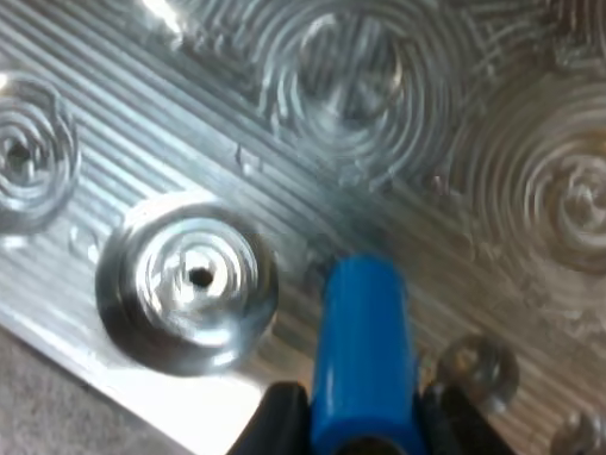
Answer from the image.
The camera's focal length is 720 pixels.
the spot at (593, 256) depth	158 mm.
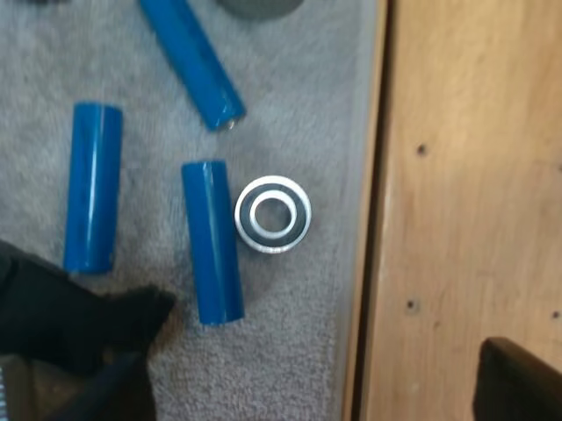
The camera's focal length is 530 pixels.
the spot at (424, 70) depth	234 mm.
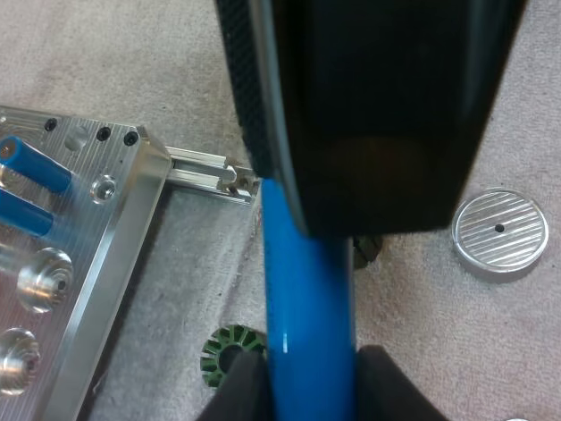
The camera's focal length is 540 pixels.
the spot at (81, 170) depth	354 mm.
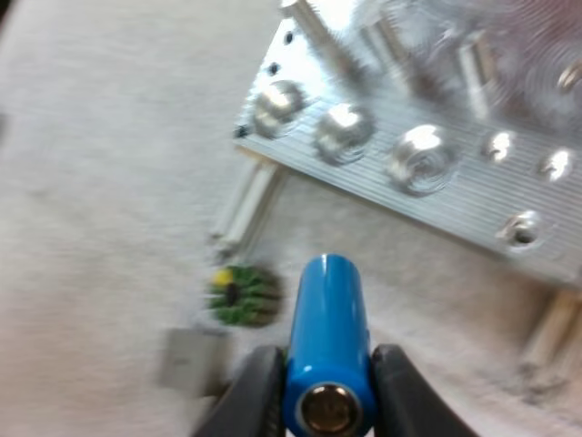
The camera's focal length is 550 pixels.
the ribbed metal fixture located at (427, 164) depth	303 mm.
